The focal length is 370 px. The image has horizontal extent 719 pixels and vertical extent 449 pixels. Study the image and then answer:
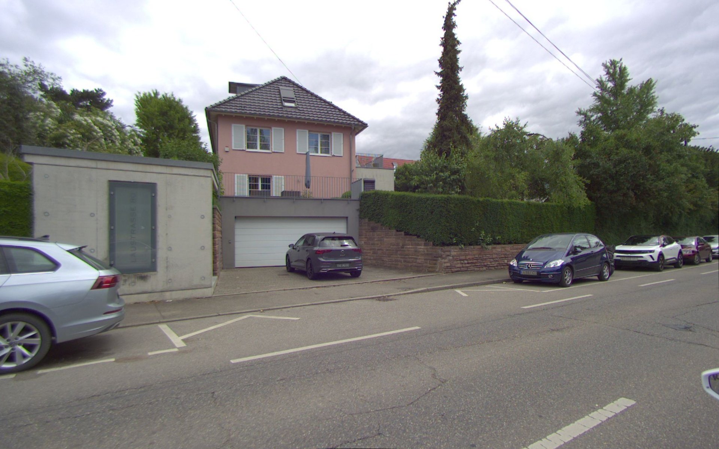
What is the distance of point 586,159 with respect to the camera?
1977cm

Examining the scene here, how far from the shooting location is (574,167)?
2044 centimetres

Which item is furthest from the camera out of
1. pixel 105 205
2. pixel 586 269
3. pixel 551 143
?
pixel 551 143

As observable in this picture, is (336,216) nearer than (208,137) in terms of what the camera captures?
Yes

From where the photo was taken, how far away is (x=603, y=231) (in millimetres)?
20360

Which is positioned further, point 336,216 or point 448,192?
point 336,216

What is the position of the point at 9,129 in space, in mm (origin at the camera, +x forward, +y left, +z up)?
(13524, 12938, 3446)

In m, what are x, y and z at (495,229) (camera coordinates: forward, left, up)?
(15.14, -5.48, -0.09)

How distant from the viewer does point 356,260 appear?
11.8m

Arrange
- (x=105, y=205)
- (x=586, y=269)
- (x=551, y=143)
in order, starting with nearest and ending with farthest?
1. (x=105, y=205)
2. (x=586, y=269)
3. (x=551, y=143)

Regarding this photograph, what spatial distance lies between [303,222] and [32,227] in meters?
10.4

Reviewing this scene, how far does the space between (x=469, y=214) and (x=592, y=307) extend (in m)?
7.16

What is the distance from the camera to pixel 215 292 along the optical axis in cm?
883

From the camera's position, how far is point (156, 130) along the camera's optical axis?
3490cm

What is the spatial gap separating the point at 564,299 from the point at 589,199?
13985 millimetres

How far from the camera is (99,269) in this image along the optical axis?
471 centimetres

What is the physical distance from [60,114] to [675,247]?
32.0m

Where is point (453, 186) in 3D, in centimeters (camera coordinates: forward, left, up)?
(1479, -366, 155)

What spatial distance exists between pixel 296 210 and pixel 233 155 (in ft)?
25.1

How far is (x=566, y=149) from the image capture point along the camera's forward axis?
18.0 metres

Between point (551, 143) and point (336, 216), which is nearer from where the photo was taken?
point (336, 216)

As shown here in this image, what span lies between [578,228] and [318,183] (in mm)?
14846

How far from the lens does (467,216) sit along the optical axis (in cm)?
1402
